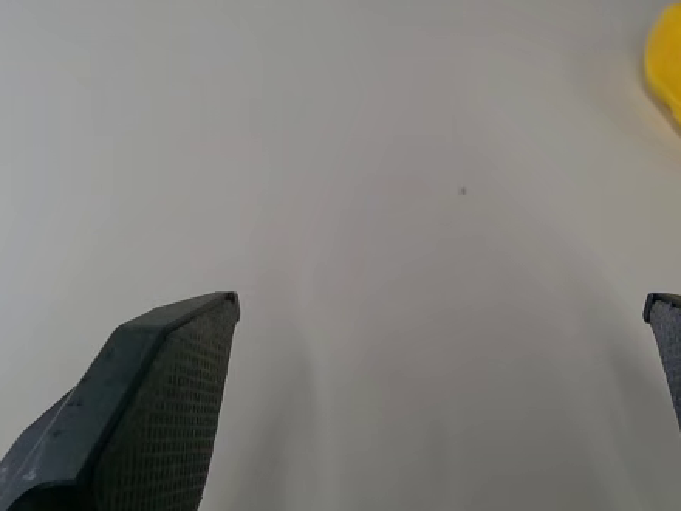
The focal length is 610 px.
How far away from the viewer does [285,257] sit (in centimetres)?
16.0

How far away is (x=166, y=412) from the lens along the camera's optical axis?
7.4 cm

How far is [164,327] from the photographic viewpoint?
0.077 metres

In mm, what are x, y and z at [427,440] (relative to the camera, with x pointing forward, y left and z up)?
(122, -18, -37)

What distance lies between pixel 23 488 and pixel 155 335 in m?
0.023

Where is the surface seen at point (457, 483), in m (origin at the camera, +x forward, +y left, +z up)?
(0.115, -0.022, -0.044)

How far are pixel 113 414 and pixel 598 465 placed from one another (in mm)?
88

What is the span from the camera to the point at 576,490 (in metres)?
0.108

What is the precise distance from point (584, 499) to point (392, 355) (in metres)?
0.049

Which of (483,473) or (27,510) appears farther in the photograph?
(483,473)

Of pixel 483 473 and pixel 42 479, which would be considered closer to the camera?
pixel 42 479

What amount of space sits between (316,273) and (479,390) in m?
0.051

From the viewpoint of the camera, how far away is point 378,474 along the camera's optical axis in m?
0.118

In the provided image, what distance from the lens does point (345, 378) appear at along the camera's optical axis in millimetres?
133

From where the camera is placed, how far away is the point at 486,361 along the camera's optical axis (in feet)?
0.433

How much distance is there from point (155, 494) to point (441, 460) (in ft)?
0.213

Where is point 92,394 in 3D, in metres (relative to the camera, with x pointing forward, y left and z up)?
(0.067, 0.026, -0.015)

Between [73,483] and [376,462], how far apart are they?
0.238 ft

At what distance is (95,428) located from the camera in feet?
0.206

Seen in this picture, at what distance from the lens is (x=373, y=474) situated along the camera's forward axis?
0.387 ft
